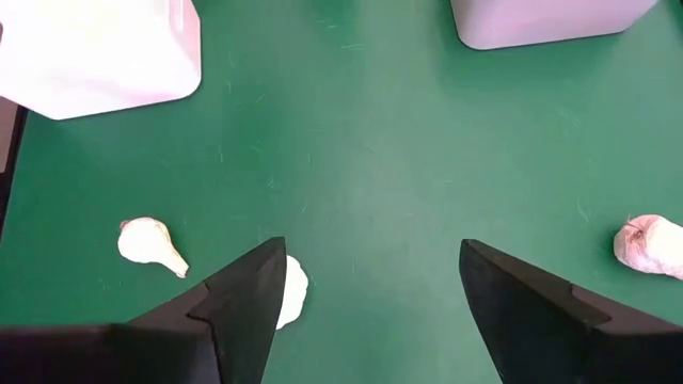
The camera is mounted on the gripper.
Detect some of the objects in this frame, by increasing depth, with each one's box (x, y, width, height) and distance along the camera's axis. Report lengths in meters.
1. white garlic bulb: [614, 214, 69, 65], 0.260 m
2. white garlic bulb: [117, 218, 72, 60], 0.297 m
3. white plastic container: [0, 0, 202, 119], 0.298 m

